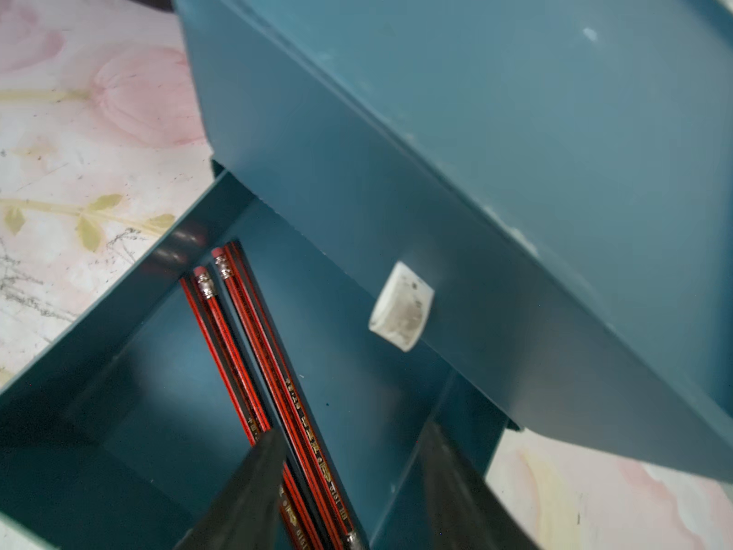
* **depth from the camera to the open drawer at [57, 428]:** 14 cm.
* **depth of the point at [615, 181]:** 10 cm.
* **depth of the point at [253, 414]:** 17 cm.
